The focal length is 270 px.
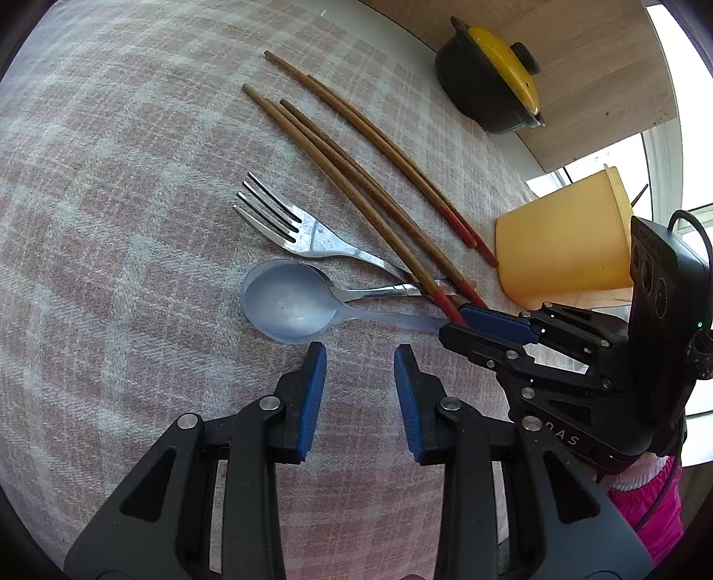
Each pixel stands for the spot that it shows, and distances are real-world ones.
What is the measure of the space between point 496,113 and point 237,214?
309mm

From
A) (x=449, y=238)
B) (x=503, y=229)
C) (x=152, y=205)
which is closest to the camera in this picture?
(x=152, y=205)

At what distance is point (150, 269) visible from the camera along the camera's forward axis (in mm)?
93

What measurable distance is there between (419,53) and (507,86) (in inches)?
5.35

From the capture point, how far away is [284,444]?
6.5cm

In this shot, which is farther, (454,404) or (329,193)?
(329,193)

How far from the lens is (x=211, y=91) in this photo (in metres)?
0.114

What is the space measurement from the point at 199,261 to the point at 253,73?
128 millimetres

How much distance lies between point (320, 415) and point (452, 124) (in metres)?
0.290

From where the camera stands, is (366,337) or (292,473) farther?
(366,337)

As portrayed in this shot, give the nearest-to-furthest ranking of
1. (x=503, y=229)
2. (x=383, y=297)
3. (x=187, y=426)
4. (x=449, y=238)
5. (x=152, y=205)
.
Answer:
(x=187, y=426), (x=152, y=205), (x=383, y=297), (x=449, y=238), (x=503, y=229)

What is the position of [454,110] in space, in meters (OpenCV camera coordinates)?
(0.113, -0.199, 0.261)

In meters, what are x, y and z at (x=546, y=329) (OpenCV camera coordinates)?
(0.125, 0.031, 0.148)

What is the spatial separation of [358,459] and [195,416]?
100 mm

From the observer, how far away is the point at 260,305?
0.377ft

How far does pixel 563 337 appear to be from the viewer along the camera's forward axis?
0.138 meters

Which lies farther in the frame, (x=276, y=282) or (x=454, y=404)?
(x=276, y=282)

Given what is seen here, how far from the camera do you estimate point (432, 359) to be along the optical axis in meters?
0.171

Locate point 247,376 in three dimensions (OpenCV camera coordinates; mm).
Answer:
(-49, 42, 109)

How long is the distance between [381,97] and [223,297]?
0.195 m

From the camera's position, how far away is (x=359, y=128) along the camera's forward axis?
16.6 cm

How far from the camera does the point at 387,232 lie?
15.7cm

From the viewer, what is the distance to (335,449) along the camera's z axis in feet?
0.408
